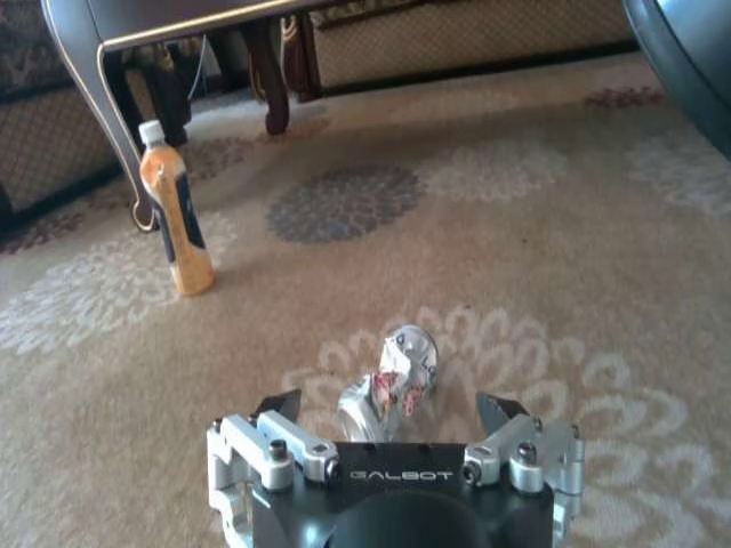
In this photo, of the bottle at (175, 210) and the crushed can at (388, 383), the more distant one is the bottle.
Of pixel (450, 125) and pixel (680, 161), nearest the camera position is pixel (680, 161).
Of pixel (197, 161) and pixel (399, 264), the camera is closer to pixel (399, 264).
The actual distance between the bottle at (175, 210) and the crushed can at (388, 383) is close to 42.5 cm.
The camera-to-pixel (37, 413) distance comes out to 47.9 cm.
